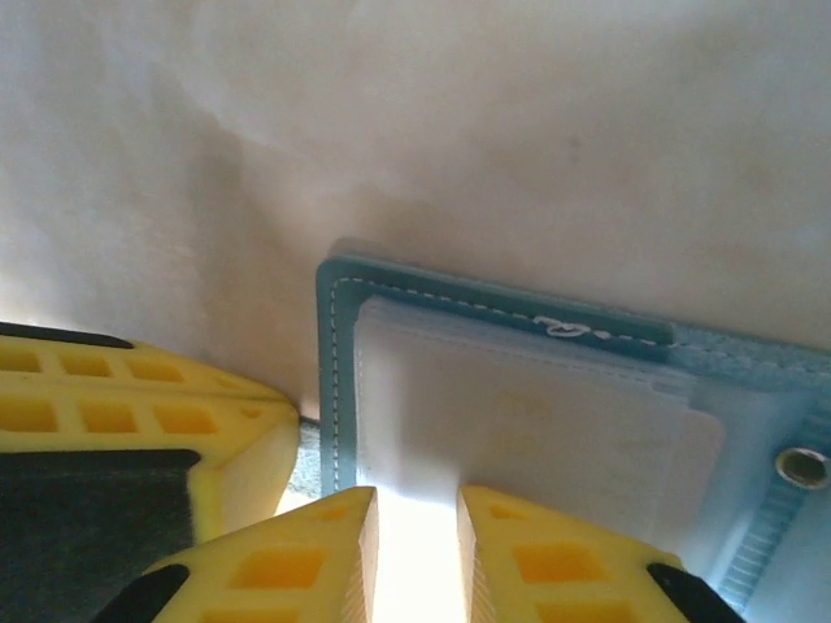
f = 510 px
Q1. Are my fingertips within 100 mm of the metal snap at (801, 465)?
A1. Yes.

